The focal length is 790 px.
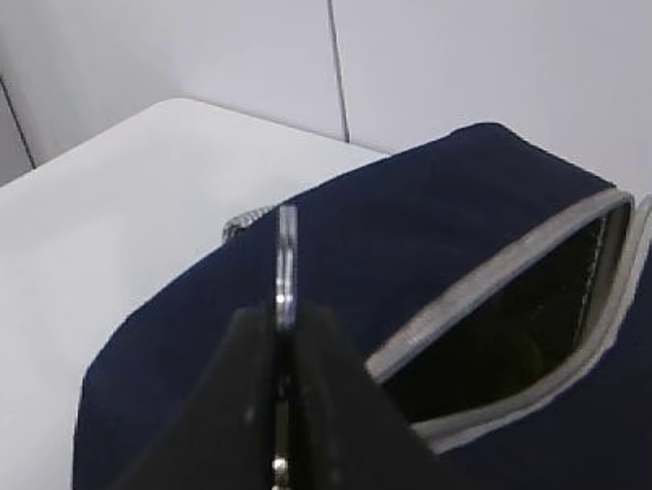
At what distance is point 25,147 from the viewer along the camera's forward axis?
130.2 centimetres

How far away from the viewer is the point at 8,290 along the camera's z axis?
2.009 ft

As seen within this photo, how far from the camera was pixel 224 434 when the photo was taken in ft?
0.273

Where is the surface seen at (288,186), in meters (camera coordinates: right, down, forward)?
(-0.033, -0.052, 0.701)

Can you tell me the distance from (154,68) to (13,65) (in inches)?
14.97

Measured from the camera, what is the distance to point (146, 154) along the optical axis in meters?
0.789

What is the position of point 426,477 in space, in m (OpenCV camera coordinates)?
(0.009, 0.022, 0.077)

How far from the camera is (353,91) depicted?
2.340ft

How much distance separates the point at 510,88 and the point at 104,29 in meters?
0.555

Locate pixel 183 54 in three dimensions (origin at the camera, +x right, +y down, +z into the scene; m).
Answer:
(-0.157, -0.211, 0.860)

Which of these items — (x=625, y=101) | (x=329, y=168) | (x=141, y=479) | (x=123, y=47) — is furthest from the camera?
(x=123, y=47)

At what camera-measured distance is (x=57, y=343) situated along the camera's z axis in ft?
1.819

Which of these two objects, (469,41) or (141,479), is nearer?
(141,479)

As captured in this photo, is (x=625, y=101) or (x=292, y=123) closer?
(x=625, y=101)

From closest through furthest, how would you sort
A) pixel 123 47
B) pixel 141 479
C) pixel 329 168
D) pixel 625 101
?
pixel 141 479
pixel 625 101
pixel 329 168
pixel 123 47

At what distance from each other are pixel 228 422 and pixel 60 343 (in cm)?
50.3

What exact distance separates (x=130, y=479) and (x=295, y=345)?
0.033 metres

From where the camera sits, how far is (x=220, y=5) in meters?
0.773

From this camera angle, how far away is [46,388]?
1.695 feet

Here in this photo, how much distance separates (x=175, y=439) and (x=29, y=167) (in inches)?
52.79

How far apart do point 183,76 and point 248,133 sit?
144mm

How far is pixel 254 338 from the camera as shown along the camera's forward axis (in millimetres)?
104

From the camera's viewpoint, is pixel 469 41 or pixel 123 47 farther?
pixel 123 47
